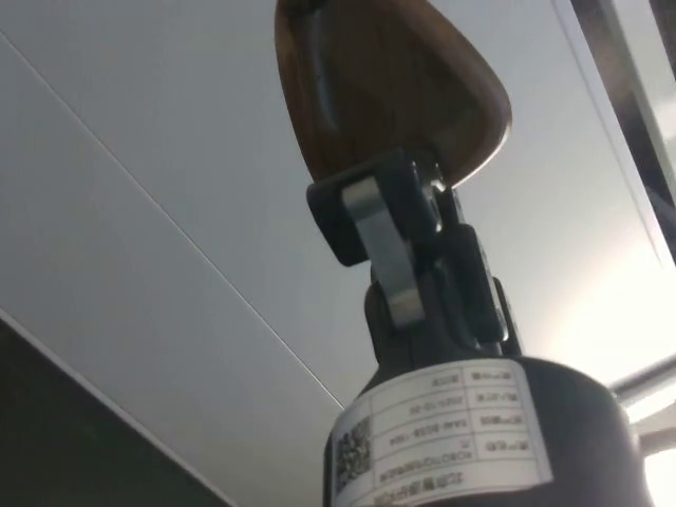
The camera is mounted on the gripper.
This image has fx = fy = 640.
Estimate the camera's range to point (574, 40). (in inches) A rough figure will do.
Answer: Approximately 43 inches.
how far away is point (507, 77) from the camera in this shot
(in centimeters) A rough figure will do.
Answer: Approximately 112 centimeters.
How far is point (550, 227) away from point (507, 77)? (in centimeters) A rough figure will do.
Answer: Approximately 37 centimeters.
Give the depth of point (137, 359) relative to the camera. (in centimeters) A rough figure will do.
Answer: Approximately 143 centimeters.
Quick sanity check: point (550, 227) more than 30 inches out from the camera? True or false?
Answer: True.
